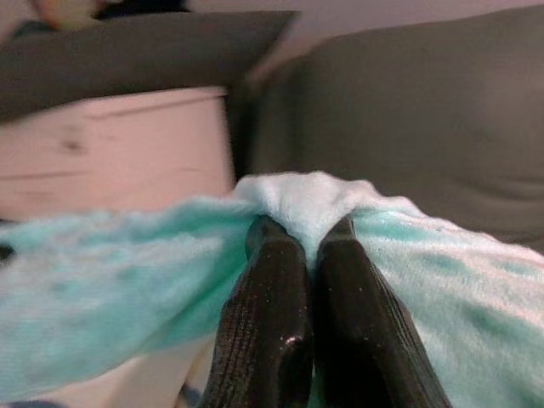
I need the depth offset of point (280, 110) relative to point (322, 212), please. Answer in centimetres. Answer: 78.3
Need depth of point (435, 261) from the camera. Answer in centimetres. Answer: 9.2
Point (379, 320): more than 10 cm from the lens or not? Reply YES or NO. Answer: NO
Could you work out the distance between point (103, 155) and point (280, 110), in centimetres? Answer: 44.9
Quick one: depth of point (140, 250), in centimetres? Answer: 12.1
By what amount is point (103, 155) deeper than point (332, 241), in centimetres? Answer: 49.7
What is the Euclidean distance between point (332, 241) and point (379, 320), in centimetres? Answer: 2.0
